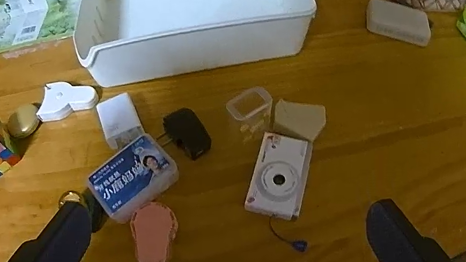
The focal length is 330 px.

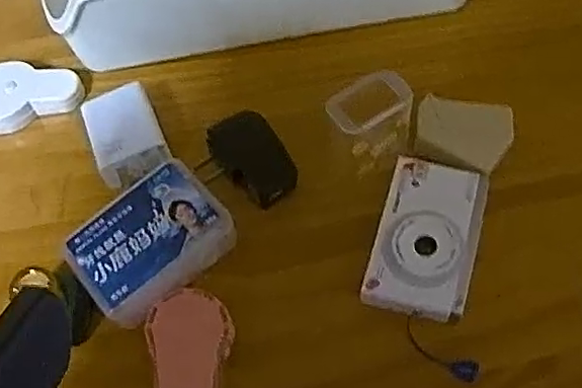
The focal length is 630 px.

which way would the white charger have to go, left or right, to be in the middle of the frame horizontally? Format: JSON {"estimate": "right"}
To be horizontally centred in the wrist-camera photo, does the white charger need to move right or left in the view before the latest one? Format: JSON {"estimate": "right"}
